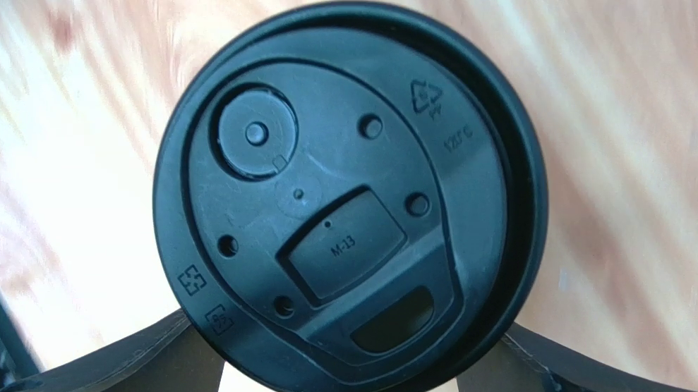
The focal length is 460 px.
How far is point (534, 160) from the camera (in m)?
0.088
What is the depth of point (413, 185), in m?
0.088
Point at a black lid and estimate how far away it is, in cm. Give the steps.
Position in the image: (351, 199)
Edge pixels: (154, 203), (545, 203)
Span in pixels = 545 - 154 = 391 px
Physical span ~ 8.2 cm
Distance from the camera = focal length * physical span / span in pixels = 460 * 8.2 / 391 = 9.6 cm
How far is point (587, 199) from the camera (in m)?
0.171
